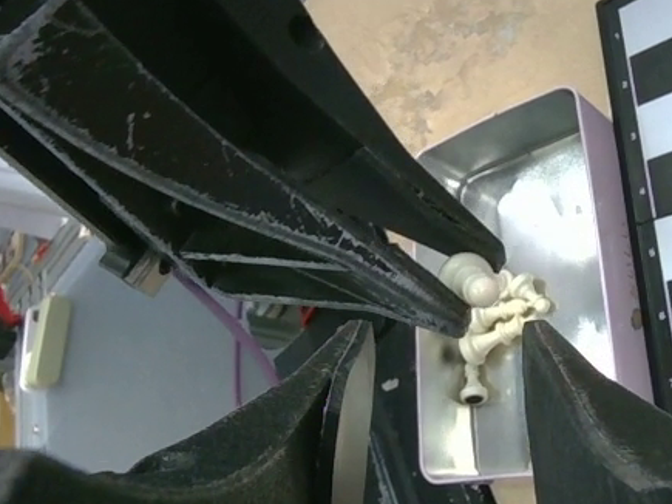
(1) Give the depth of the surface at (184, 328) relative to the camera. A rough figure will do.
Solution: 64 cm.
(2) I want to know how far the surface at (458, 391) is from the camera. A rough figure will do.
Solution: 37 cm.
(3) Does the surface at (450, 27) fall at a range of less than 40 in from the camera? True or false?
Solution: True.
